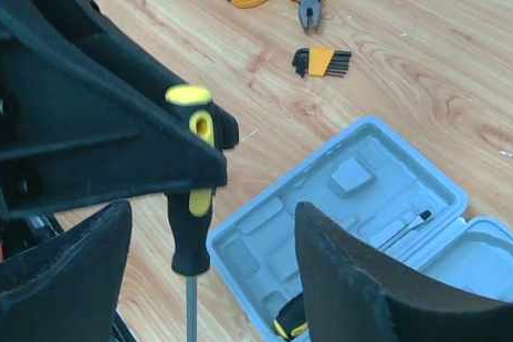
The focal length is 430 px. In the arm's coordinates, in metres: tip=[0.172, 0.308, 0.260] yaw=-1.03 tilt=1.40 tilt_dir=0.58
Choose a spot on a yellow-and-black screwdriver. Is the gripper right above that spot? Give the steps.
Yellow-and-black screwdriver: at (190, 101)
Where the gripper would land: (289, 319)
Error right in the image: about -0.005 m
Error up in the image: about 0.039 m
Image right, in the arm's axes = (cos(yaw), sin(yaw)) = (cos(-1.03), sin(-1.03)) = (0.515, -0.857)
Image up, in the arm's axes = (-sin(yaw), cos(yaw)) = (0.857, 0.515)
Move = error right * image right + error up * image up = -0.005 * (0.515, -0.857) + 0.039 * (0.857, 0.515) = (0.031, 0.024) m
New position = tip + move = (0.172, 0.308) + (0.031, 0.024) = (0.203, 0.332) m
Distance to move = sqrt(0.031^2 + 0.024^2) = 0.039 m
Lined up (within 0.02 m)? 0.039 >= 0.02, so no
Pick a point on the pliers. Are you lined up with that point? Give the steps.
Pliers: at (311, 1)
Where the gripper would land: (289, 319)
Error right in the image: about 0.051 m
Error up in the image: about 0.346 m
Image right, in the arm's axes = (cos(yaw), sin(yaw)) = (cos(-1.03), sin(-1.03)) = (0.515, -0.857)
Image up, in the arm's axes = (-sin(yaw), cos(yaw)) = (0.857, 0.515)
Move = error right * image right + error up * image up = 0.051 * (0.515, -0.857) + 0.346 * (0.857, 0.515) = (0.323, 0.134) m
New position = tip + move = (0.172, 0.308) + (0.323, 0.134) = (0.495, 0.442) m
Distance to move = sqrt(0.323^2 + 0.134^2) = 0.350 m
Lined up (within 0.02 m)? 0.350 >= 0.02, so no
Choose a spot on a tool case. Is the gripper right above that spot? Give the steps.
Tool case: at (367, 178)
Where the gripper would land: (289, 319)
Error right in the image: about 0.076 m
Error up in the image: about 0.115 m
Image right, in the arm's axes = (cos(yaw), sin(yaw)) = (cos(-1.03), sin(-1.03)) = (0.515, -0.857)
Image up, in the arm's axes = (-sin(yaw), cos(yaw)) = (0.857, 0.515)
Move = error right * image right + error up * image up = 0.076 * (0.515, -0.857) + 0.115 * (0.857, 0.515) = (0.138, -0.006) m
New position = tip + move = (0.172, 0.308) + (0.138, -0.006) = (0.310, 0.302) m
Distance to move = sqrt(0.138^2 + (-0.006)^2) = 0.138 m
Lined up (within 0.02 m)? 0.138 >= 0.02, so no
